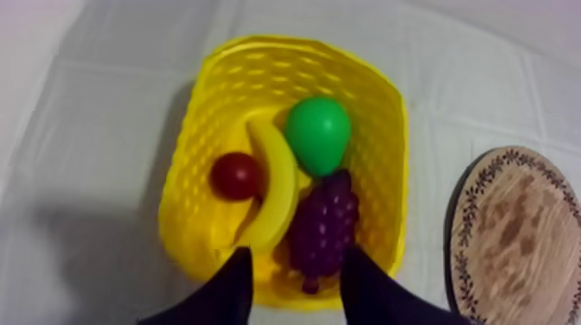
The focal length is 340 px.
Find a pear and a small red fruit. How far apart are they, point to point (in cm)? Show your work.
Pear: at (318, 134), depth ≈ 32.7 cm
Small red fruit: at (236, 175), depth ≈ 31.5 cm
Difference across the image ≈ 8.8 cm
Depth difference = 32.7 - 31.5 = 1.2 cm
Straight-line distance = sqrt(difference across the image^2 + depth difference^2) = sqrt(8.8^2 + 1.2^2) = 8.9 cm
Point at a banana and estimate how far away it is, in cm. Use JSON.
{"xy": [275, 186], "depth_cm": 31.6}
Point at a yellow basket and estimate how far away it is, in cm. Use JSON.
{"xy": [381, 130], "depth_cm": 31.3}
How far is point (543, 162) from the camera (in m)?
0.408
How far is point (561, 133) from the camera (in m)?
0.446
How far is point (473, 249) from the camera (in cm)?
34.3
